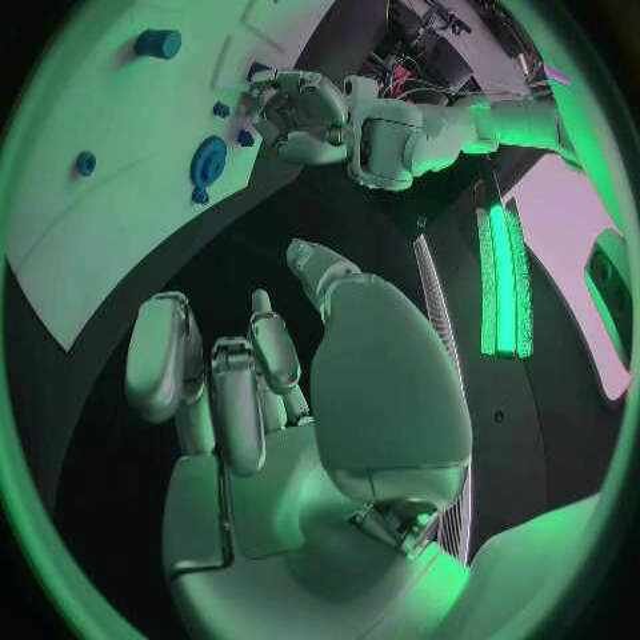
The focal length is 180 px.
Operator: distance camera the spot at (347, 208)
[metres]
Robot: 1.63 m
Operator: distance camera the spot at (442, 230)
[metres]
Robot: 2.03 m
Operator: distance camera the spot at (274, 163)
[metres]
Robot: 0.41 m
